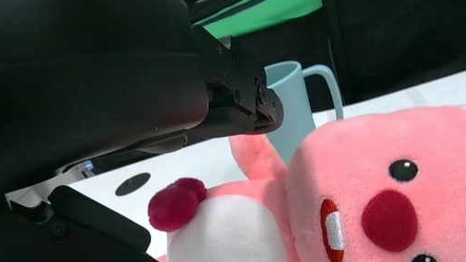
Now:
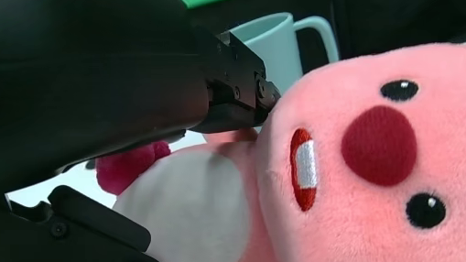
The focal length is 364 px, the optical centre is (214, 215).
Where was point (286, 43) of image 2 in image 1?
[297, 89]
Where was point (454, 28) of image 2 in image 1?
[442, 57]
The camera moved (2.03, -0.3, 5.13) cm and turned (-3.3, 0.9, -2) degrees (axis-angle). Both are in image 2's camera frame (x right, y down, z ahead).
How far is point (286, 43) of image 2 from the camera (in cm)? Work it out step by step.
In image 1: (297, 89)
Lens distortion: small
With the camera's turn undone = (297, 89) rotated by (3.3, -0.9, 2) degrees = (298, 68)
Disparity in y = 68 − 43 = 25 px
Pixels from centre = 68 − 215 = -147 px
Depth = (focal length × move down − pixels from centre × move ahead) / disparity = (364 × (-0.3) − (-147) × 5.13) / 25 = (-109.2 − (-754.11)) / 25 = 644.91 / 25 = 25.8 cm
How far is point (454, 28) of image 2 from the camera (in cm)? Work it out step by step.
In image 1: (442, 57)
Lens distortion: small
With the camera's turn undone = (442, 57) rotated by (3.3, -0.9, 2) degrees = (446, 41)
Disparity in y = 41 − 28 = 13 px
Pixels from centre = 41 − 215 = -174 px
Depth = (focal length × move down − pixels from centre × move ahead) / disparity = (364 × (-0.3) − (-174) × 5.13) / 13 = (-109.2 − (-892.62)) / 13 = 783.42 / 13 = 60.3 cm
